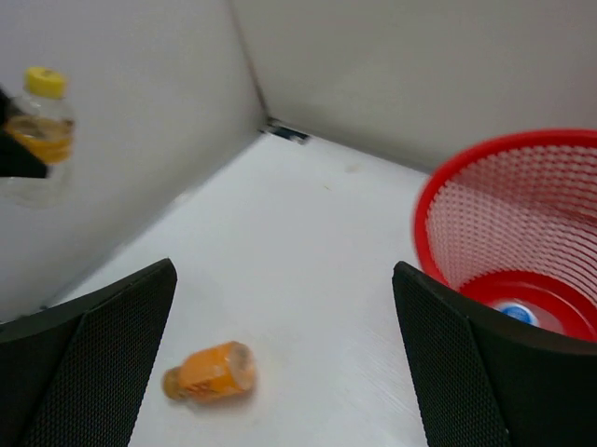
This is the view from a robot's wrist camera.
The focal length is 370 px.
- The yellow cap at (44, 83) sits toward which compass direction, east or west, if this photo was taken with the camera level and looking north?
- west
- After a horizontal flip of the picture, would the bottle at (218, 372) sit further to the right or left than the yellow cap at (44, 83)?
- left
